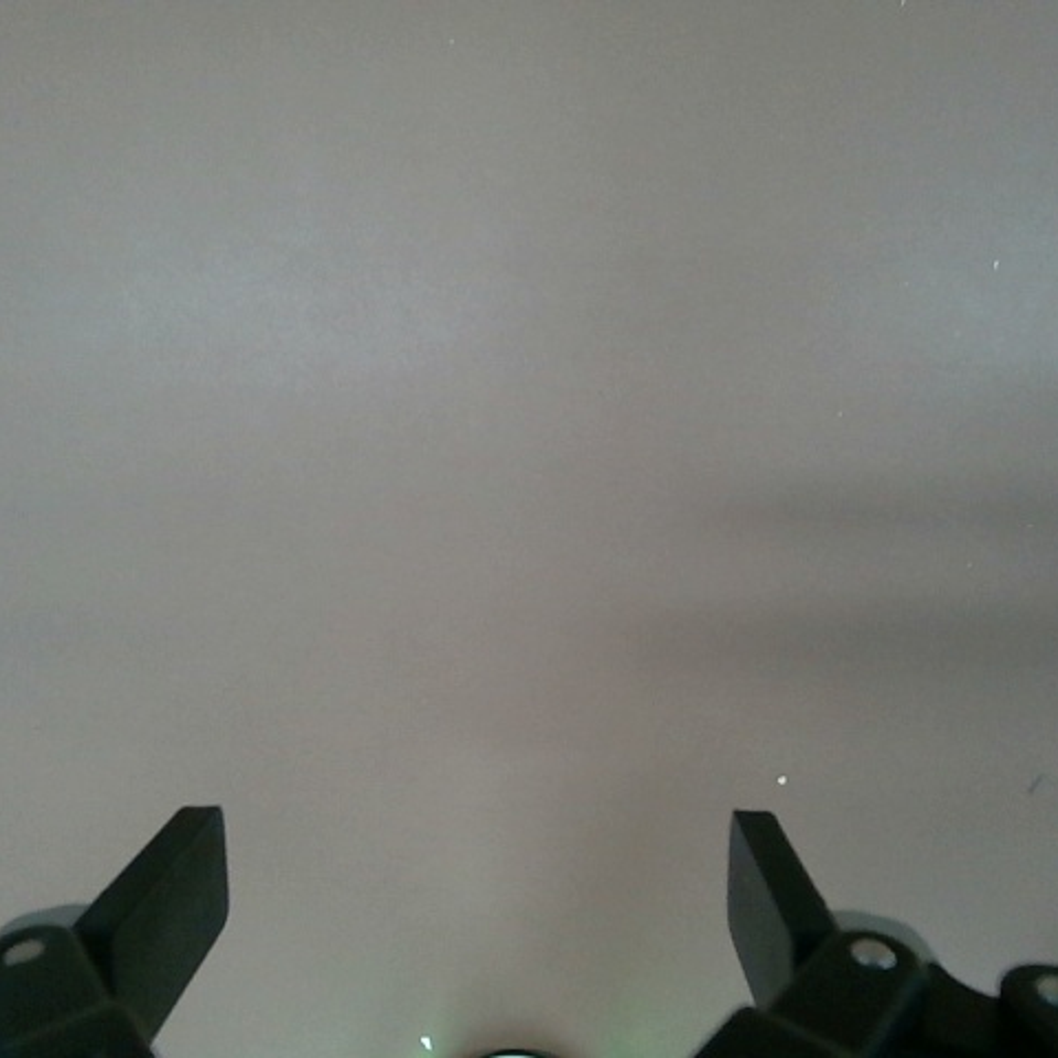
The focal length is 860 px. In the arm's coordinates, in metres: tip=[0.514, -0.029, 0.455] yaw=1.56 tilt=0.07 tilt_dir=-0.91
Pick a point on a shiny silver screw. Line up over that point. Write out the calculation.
Shiny silver screw: at (1056, 990)
Where the gripper would land: (552, 540)
Offset right in the image ≈ 0.073 m
Offset up in the image ≈ 0.019 m, ignoring height (the point only appears below the landing spot because of the viewpoint)
Image right, in the arm's axes = (cos(yaw), sin(yaw)) = (cos(1.56), sin(1.56)) = (0.011, 1.000)
Image up, in the arm's axes = (-sin(yaw), cos(yaw)) = (-1.000, 0.011)
Move = offset right × image right + offset up × image up = 0.073 × (0.011, 1.000) + 0.019 × (-1.000, 0.011) = (-0.018, 0.073) m
New position = tip + move = (0.514, -0.029) + (-0.018, 0.073) = (0.496, 0.044) m
Length of the move = √((-0.018)² + 0.073²) = 0.075 m
Lined up already (within 0.02 m)? 0.075 ≥ 0.02, so no
